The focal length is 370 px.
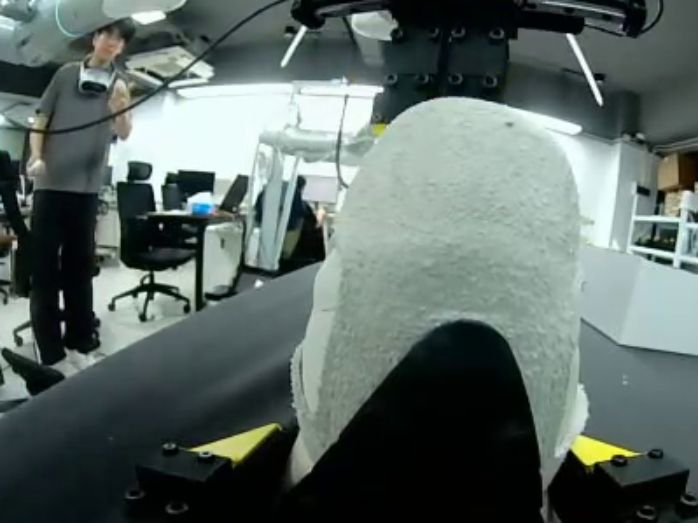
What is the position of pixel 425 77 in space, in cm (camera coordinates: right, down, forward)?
(2.5, -6.7, 12.0)

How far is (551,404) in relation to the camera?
6.1 centimetres

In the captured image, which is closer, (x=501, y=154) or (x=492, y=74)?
(x=501, y=154)

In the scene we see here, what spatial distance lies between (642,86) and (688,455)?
5.438 metres

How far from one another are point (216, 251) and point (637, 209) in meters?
4.954

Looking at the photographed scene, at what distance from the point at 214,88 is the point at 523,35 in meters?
4.185

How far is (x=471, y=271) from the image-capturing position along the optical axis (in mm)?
64

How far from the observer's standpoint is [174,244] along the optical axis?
2.761 meters

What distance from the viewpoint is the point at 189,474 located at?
0.064m

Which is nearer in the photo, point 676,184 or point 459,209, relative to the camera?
point 459,209

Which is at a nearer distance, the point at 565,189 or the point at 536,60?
the point at 565,189

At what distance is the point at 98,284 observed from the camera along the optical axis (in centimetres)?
314.0

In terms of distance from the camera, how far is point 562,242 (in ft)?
0.211

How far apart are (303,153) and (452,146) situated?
193.9 cm

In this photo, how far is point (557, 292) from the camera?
63 mm

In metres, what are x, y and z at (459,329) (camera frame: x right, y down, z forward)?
(0.019, 0.012, 0.061)

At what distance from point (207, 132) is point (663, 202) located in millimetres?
6444

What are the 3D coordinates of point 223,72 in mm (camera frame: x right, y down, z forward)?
(-1925, -2754, 4694)

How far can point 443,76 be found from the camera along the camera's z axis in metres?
0.120

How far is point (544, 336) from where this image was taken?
6.1 centimetres

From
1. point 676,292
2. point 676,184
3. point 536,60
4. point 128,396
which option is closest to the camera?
point 128,396

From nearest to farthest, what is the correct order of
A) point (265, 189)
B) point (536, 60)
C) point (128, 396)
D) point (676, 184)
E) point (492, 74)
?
point (492, 74) → point (128, 396) → point (265, 189) → point (676, 184) → point (536, 60)

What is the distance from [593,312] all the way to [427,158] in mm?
437
